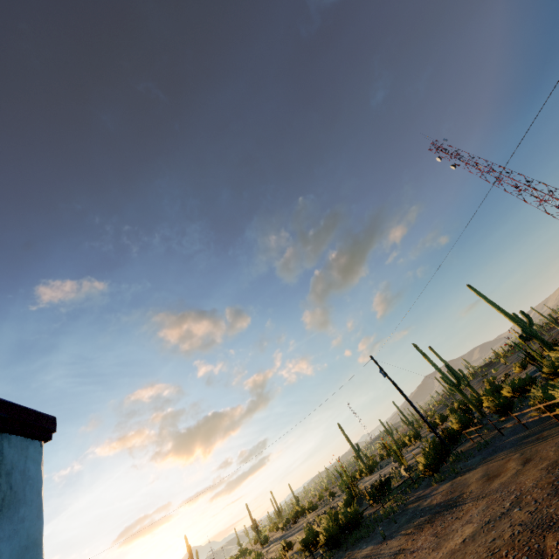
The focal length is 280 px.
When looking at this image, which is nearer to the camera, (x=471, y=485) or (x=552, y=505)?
(x=552, y=505)

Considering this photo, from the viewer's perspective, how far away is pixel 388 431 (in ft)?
223

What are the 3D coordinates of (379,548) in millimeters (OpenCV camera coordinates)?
(4587, 12360, 12820)

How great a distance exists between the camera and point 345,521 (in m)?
18.6

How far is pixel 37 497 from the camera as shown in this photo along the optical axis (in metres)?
2.69

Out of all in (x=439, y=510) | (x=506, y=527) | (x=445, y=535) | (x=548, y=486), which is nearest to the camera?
(x=506, y=527)

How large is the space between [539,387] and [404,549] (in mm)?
10597

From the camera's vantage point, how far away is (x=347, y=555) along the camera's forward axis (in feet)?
50.9

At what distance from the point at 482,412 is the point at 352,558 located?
67.1 ft

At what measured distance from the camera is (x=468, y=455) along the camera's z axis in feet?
59.0

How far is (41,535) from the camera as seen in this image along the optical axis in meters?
2.55

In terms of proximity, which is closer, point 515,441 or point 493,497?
point 493,497

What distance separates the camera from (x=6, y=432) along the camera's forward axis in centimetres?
269

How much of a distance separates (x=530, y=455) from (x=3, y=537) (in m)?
16.5

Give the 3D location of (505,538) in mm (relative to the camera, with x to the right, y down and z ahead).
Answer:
(5547, 6363, 6867)

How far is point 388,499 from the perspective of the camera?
21.0m

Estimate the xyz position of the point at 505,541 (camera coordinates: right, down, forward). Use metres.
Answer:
(5.45, 6.32, 6.75)

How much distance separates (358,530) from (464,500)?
32.8 ft

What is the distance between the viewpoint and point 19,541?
2.34 metres

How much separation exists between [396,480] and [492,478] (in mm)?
16565

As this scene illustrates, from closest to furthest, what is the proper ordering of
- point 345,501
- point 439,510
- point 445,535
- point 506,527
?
1. point 506,527
2. point 445,535
3. point 439,510
4. point 345,501

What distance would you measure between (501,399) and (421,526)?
49.3 feet

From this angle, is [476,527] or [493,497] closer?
[476,527]
